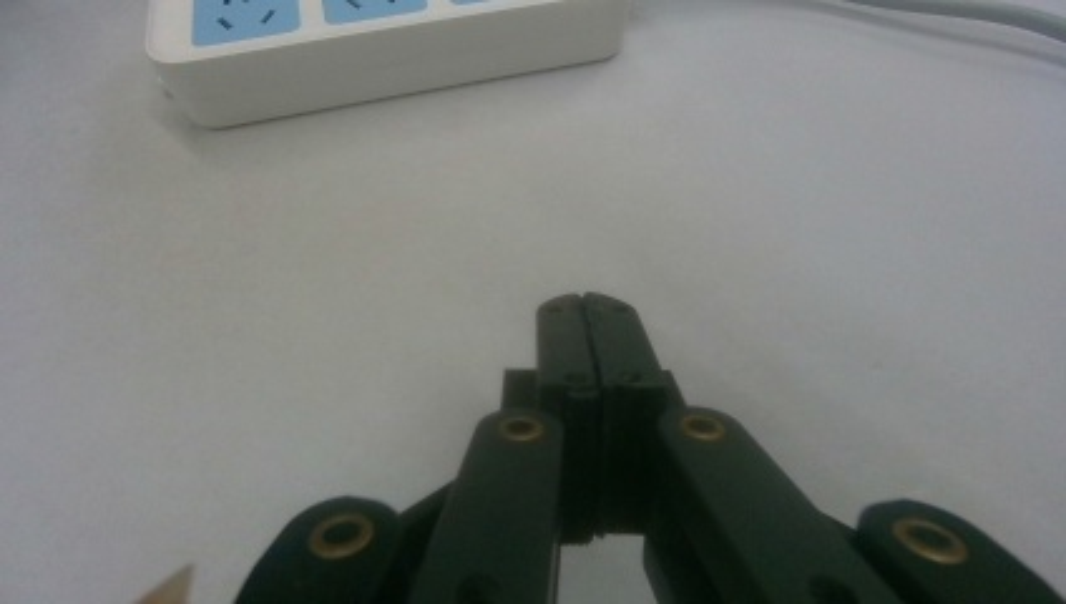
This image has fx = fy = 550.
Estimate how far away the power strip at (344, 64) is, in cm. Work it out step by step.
True size ≈ 14.5 cm
Opposite edges: (154, 64), (579, 64)
Size in pixels = 579 − 154 = 425 px
Distance = focal length × true size / size in pixels = 550 × 14.5 / 425 = 18.8 cm
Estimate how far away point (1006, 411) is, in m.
0.15
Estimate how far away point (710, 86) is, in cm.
21.0
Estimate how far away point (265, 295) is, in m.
0.16
